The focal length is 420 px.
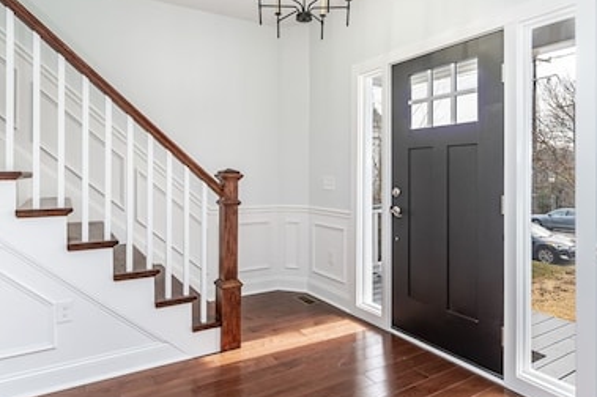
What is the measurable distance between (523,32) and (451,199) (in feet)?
3.58

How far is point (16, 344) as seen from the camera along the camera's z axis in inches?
93.3

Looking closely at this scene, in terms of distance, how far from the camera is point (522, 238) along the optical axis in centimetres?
238

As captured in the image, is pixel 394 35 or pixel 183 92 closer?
pixel 394 35

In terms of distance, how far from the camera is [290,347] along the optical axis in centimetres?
303

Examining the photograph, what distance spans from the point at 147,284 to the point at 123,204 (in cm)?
115

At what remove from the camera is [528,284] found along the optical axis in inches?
94.6

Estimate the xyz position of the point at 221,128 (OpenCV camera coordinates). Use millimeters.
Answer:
(-751, -696, 4117)

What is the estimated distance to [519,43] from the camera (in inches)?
90.9

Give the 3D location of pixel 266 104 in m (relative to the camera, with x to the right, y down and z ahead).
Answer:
(-0.32, -0.98, 4.32)

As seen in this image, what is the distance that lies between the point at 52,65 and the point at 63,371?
232 cm

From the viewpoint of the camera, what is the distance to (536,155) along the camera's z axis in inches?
98.9

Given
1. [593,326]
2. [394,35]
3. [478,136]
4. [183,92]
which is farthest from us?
[183,92]

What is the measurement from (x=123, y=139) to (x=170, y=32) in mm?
1093

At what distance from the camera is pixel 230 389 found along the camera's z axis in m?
2.48

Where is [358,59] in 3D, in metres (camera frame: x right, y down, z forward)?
(0.51, -1.20, 3.54)

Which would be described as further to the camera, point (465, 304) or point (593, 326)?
point (465, 304)

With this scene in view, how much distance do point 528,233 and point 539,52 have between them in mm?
1065

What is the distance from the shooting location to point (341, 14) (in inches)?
146

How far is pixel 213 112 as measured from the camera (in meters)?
4.07

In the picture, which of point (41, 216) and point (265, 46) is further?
point (265, 46)

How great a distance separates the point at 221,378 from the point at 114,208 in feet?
5.83

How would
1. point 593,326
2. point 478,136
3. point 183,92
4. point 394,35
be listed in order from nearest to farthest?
point 593,326 < point 478,136 < point 394,35 < point 183,92
